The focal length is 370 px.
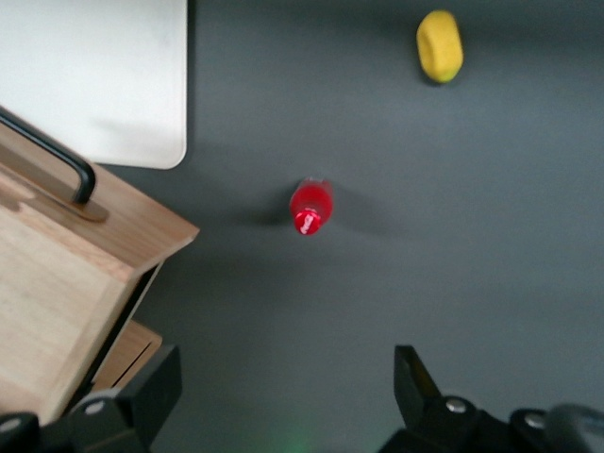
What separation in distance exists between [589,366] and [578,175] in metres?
0.331

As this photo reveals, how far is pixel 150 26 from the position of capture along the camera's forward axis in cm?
50.1

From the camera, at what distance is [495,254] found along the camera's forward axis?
0.565m

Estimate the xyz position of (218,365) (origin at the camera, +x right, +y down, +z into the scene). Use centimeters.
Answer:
(-15.1, 23.9, 62.4)

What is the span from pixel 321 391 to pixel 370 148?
0.418 meters

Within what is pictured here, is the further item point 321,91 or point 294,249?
point 294,249

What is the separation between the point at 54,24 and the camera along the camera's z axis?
0.503m

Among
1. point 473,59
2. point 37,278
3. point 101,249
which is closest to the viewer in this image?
point 101,249

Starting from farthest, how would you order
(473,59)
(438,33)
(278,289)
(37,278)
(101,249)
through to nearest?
(278,289) → (473,59) → (438,33) → (37,278) → (101,249)

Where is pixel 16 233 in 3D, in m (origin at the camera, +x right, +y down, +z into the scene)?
(-0.271, 0.006, 0.337)

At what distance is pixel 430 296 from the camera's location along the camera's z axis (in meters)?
0.584

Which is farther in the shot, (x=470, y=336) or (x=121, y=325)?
(x=470, y=336)

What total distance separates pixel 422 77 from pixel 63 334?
0.533 m

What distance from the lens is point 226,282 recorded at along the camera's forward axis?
587 mm

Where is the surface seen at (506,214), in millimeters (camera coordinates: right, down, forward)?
(304, -19, 549)

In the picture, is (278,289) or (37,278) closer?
(37,278)

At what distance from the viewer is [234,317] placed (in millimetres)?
602

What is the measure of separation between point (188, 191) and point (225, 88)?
0.530 feet

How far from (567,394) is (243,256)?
605 mm

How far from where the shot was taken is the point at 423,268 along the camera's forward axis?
1.879ft

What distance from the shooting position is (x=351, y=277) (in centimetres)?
58.0

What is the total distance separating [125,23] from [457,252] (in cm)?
58.7

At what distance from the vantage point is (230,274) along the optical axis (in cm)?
58.3
